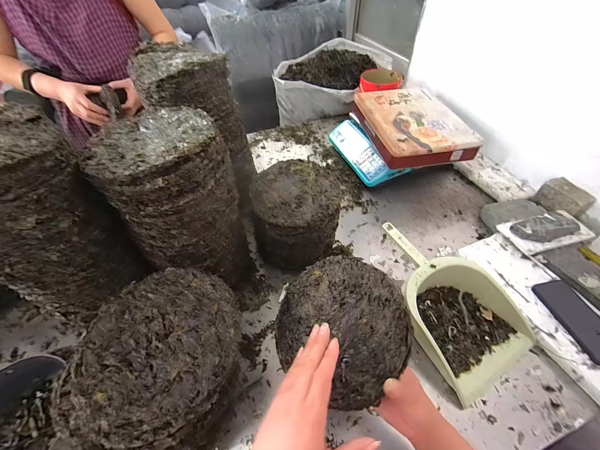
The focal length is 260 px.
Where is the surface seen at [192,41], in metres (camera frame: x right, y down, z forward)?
(-0.855, -1.455, 2.085)

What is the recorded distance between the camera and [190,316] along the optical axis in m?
0.37

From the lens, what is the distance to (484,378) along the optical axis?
0.50m

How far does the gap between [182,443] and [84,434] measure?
11.3 cm

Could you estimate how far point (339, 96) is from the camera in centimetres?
118.2

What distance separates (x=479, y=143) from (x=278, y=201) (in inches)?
24.90

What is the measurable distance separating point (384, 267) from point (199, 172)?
19.68 inches

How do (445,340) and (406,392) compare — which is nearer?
(406,392)

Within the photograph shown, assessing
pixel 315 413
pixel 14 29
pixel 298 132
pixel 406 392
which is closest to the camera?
pixel 315 413

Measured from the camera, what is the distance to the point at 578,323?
535 millimetres

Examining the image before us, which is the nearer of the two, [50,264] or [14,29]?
[50,264]

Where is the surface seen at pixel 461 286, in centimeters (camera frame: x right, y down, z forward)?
(38.4, 14.5, 62.7)

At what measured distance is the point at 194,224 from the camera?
17.34 inches

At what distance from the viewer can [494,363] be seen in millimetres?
519

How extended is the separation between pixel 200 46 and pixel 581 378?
2576 mm

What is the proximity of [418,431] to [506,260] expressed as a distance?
516 millimetres

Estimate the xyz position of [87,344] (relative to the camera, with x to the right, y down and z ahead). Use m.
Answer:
(-0.272, 0.154, 0.337)

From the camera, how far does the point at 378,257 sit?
70.1cm

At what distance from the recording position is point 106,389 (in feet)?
1.02

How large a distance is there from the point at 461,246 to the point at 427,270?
238 millimetres

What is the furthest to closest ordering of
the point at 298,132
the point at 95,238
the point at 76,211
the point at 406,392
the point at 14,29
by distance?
the point at 298,132 → the point at 14,29 → the point at 95,238 → the point at 76,211 → the point at 406,392

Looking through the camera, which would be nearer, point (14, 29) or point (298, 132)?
point (14, 29)

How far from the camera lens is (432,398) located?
480 mm
